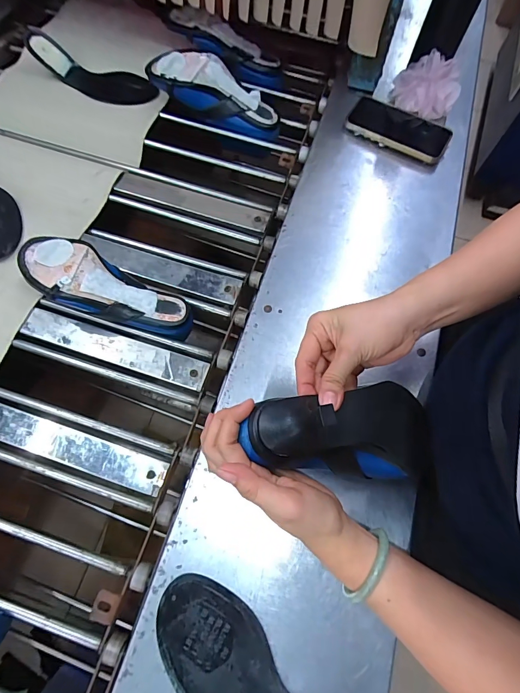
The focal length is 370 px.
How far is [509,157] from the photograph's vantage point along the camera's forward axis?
1428 millimetres

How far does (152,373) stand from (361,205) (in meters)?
0.396

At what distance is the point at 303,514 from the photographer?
0.860 feet

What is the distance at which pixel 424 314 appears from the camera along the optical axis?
1.035 ft

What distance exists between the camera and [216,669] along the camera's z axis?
0.333 m

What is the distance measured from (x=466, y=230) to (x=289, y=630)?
169.5 centimetres

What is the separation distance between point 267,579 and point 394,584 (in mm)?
143

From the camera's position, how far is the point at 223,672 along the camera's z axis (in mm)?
332

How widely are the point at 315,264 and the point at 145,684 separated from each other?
494 millimetres

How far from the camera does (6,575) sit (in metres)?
0.620

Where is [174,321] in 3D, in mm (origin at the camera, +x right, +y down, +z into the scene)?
(-114, -33, 489)

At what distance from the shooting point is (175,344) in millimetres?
500

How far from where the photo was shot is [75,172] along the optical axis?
0.601m

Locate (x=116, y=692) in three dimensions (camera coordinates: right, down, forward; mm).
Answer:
(-128, 310, 327)

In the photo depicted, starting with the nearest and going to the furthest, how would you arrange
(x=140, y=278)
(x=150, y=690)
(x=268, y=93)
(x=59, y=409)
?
1. (x=150, y=690)
2. (x=59, y=409)
3. (x=140, y=278)
4. (x=268, y=93)

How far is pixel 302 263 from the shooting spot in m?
0.515

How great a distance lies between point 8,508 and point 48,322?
1.395ft

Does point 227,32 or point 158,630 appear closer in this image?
point 158,630

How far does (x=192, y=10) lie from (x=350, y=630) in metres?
0.898

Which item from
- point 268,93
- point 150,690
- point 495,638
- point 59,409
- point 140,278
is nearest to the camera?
point 495,638

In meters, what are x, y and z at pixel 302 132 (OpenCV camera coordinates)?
(0.078, -0.391, 0.670)

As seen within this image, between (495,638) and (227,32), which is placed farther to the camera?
(227,32)

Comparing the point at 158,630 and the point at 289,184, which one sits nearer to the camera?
the point at 158,630
